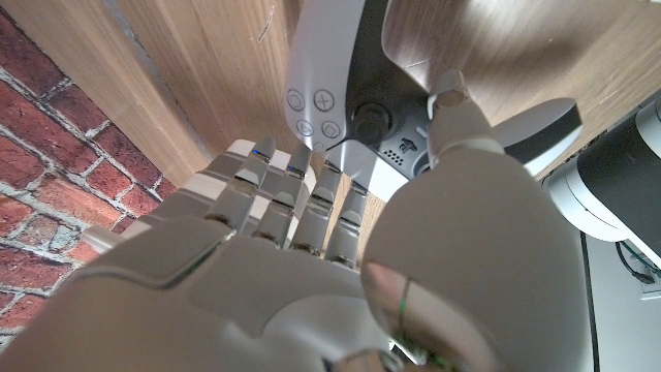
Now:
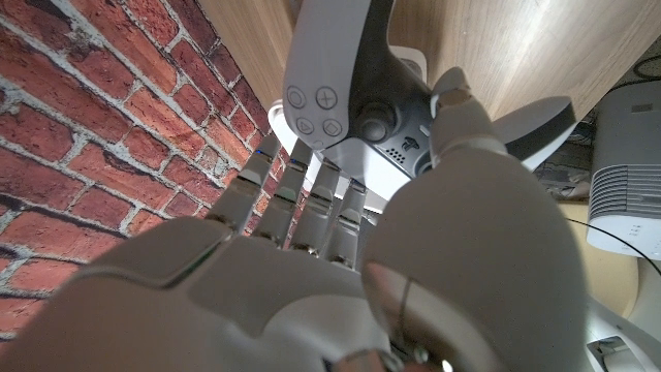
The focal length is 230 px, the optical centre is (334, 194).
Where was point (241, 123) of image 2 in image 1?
[106, 179]
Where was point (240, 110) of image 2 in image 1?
[105, 163]
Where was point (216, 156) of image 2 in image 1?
[55, 225]
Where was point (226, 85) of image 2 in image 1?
[82, 134]
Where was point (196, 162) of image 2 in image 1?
[12, 239]
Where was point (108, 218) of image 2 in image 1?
out of view
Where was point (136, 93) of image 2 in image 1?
out of view
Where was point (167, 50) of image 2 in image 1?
out of view
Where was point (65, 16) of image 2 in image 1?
out of view
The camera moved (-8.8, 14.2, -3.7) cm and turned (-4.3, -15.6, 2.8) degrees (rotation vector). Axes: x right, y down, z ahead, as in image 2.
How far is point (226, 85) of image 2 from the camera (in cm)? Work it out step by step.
Same point in image 1: (82, 134)
Lens distortion: small, but non-square pixels can throw off triangulation
Depth by eye: about 62.4 cm
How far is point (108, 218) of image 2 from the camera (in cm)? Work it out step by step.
Same point in image 1: out of view, so can't triangulate
Depth by eye: about 48.1 cm
